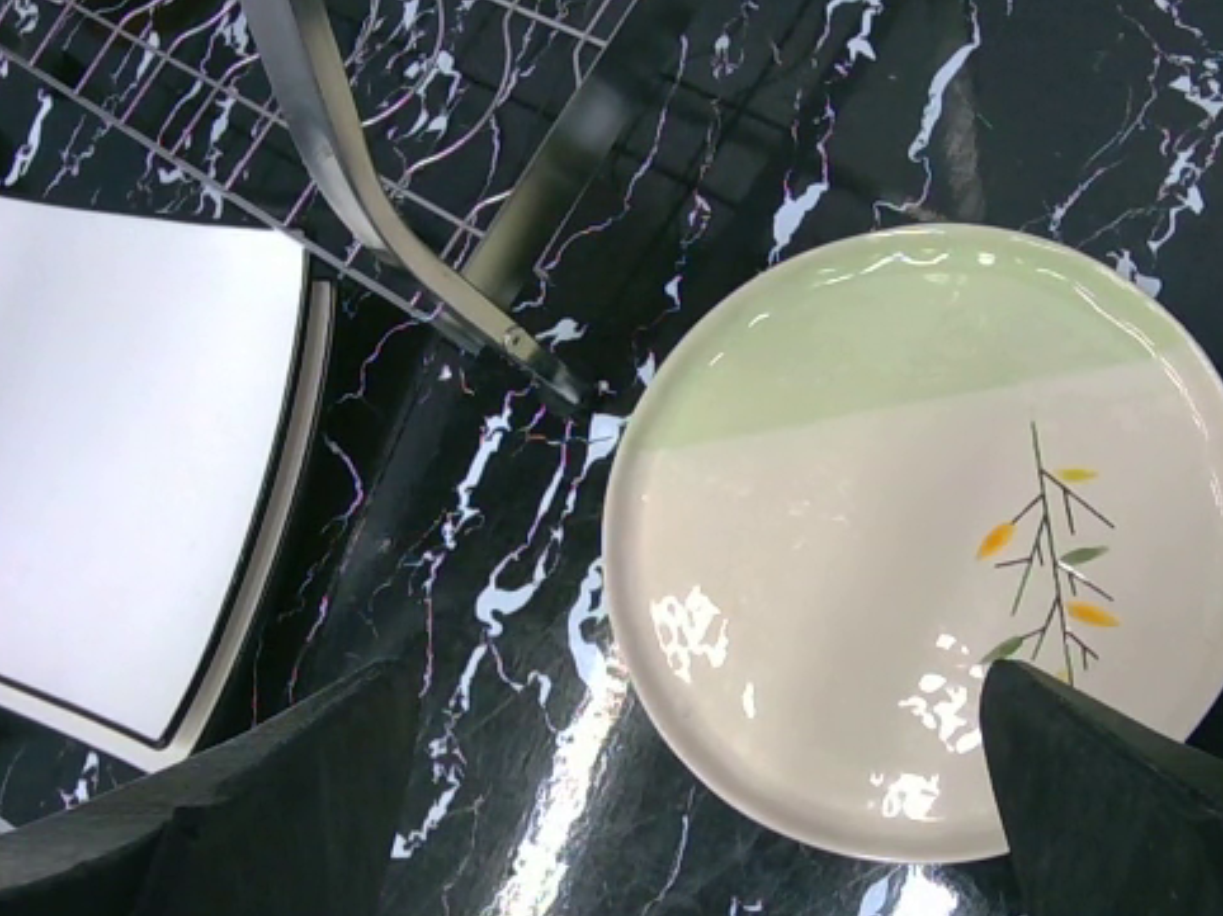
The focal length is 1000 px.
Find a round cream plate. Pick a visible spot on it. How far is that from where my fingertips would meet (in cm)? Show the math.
Where the fingertips would meet: pixel (695, 686), depth ≈ 14.9 cm
Round cream plate: pixel (937, 455), depth ≈ 33.0 cm
Forward = object depth - fingertip depth = 33.0 - 14.9 = 18.1 cm
Right of the fingertips ≈ 7.8 cm
Down from the fingertips ≈ -5.3 cm
Straight-line distance = √(forward² + right² + down²) = √(18.1² + 7.8² + (-5.3)²) = 20.4 cm
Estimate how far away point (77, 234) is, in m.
0.443
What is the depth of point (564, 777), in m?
0.360
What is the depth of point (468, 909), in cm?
36.3
